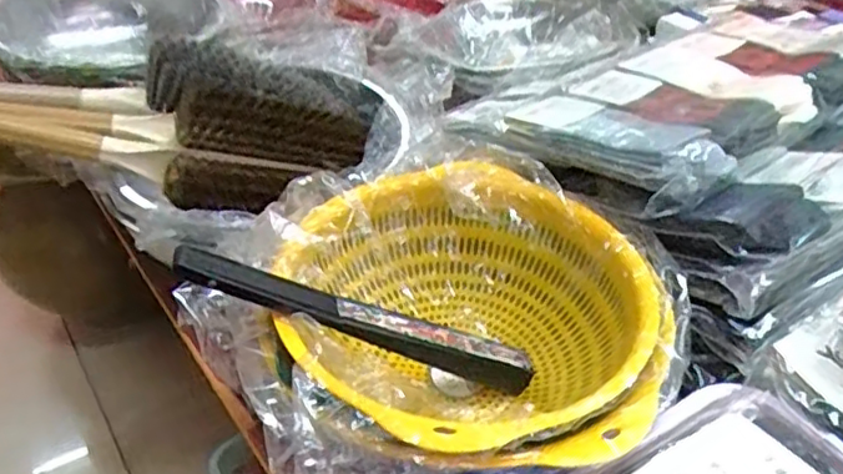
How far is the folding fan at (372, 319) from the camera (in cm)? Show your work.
Endpoints: (171, 257), (531, 378)
Real span: about 25.1 cm
Span in pixels = sqrt((531 - 171)^2 + (378 - 257)^2) = 380 px
Focal length: about 730 px
Depth = focal length * real span / span in pixels = 730 * 25.1 / 380 = 48.2 cm
